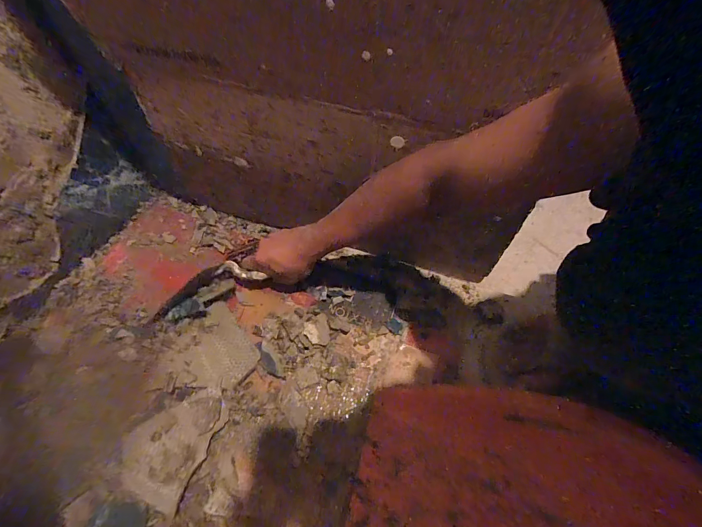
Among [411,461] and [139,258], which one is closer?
[411,461]

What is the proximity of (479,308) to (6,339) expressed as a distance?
763mm

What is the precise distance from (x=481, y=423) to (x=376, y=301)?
245 millimetres

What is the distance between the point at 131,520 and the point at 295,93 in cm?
55.0

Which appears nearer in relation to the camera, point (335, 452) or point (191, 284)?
point (335, 452)

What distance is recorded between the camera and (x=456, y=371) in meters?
0.528

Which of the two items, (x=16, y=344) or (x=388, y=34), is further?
(x=16, y=344)

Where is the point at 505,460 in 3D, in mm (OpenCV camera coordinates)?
(210, 267, 459)

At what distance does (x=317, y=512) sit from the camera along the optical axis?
438 mm

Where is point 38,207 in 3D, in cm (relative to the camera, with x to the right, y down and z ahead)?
(-48.7, -8.7, 52.6)

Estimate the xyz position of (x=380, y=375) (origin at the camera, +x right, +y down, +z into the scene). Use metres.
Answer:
(0.045, 0.175, 0.528)

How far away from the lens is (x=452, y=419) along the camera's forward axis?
1.592 feet

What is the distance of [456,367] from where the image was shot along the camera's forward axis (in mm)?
533

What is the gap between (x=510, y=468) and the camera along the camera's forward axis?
45.5cm

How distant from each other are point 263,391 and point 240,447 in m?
0.077

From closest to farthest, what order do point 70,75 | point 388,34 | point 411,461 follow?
point 388,34 < point 411,461 < point 70,75

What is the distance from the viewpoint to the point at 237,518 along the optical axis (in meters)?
0.430

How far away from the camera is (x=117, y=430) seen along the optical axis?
0.480 metres

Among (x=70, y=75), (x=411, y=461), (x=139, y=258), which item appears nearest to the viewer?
(x=411, y=461)

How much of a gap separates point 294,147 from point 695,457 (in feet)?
2.100

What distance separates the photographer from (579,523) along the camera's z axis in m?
0.425

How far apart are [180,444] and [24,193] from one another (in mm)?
437

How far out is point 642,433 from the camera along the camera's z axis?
43.8 centimetres
